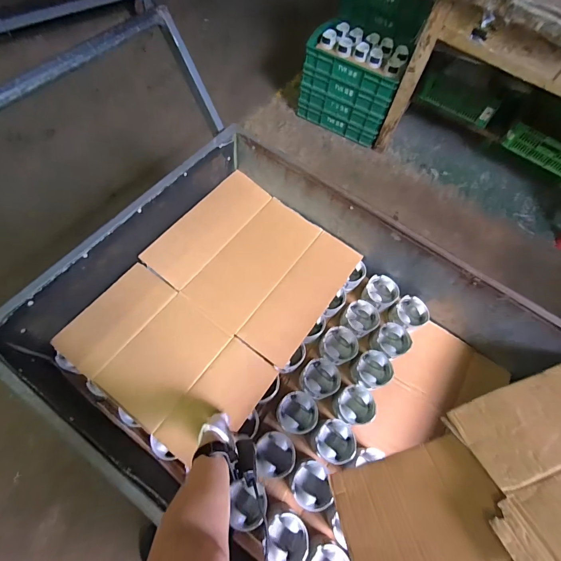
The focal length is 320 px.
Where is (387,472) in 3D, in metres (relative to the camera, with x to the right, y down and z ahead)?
(0.172, 0.307, 0.508)

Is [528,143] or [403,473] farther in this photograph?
[528,143]

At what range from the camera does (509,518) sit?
1.342 feet

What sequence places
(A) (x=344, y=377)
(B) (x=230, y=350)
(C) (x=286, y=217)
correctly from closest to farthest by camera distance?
(B) (x=230, y=350), (A) (x=344, y=377), (C) (x=286, y=217)

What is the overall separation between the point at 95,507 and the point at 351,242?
3.897 ft

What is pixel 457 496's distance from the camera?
45.0cm

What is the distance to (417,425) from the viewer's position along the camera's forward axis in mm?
836

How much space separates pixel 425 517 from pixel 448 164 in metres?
1.786

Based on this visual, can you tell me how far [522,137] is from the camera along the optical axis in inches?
60.25

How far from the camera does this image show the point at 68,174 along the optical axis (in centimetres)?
154.8

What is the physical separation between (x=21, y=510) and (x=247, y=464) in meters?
1.022

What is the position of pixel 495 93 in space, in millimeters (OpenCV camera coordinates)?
(1112, -968, 1642)

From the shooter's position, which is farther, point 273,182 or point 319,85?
point 319,85

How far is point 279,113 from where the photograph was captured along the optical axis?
6.106 feet

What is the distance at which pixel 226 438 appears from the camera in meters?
0.560

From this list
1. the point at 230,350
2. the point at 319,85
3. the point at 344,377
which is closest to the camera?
the point at 230,350

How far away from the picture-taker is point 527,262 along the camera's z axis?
1566 millimetres

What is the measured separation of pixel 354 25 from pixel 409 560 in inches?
79.00

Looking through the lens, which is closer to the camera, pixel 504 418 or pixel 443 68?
pixel 504 418

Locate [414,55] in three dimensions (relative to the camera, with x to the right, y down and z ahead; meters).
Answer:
(0.563, -0.944, 1.330)

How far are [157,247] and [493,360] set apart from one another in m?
0.983

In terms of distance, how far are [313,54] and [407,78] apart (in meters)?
0.487

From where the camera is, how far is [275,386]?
77.5cm
